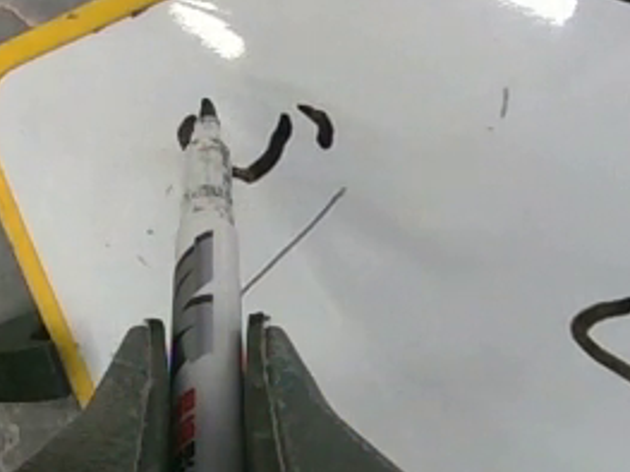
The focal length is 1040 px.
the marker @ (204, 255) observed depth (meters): 0.15
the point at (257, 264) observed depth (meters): 0.21
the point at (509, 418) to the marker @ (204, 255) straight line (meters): 0.08
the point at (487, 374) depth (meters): 0.20
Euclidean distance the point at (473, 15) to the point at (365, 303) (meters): 0.06
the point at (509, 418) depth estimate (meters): 0.20
